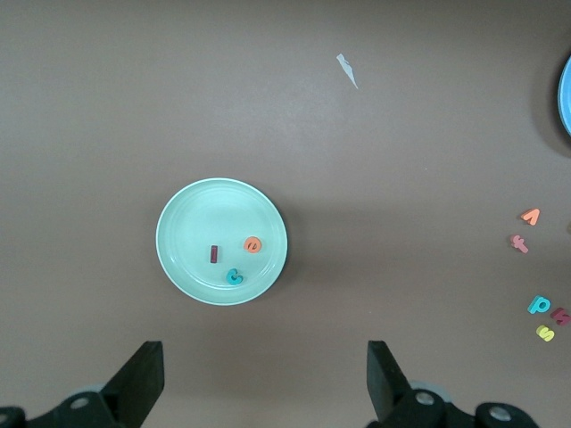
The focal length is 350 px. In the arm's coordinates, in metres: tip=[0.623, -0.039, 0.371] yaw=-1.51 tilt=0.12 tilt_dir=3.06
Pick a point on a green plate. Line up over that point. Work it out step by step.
Green plate: at (192, 223)
Spot straight below the gripper: (285, 206)
Error right in the image ≈ -0.145 m
Error up in the image ≈ -0.022 m
Image right, in the arm's axes = (cos(yaw), sin(yaw)) = (cos(-1.51), sin(-1.51)) = (0.061, -0.998)
Image up, in the arm's axes = (-sin(yaw), cos(yaw)) = (0.998, 0.061)
Move = error right * image right + error up * image up = -0.145 * (0.061, -0.998) + (-0.022) * (0.998, 0.061) = (-0.031, 0.143) m
Goal = tip + move = (0.623, -0.039) + (-0.031, 0.143) = (0.592, 0.104) m
Distance to move = sqrt((-0.031)^2 + 0.143^2) = 0.146 m
Lined up before moving (within 0.02 m)? 0.146 >= 0.02, so no
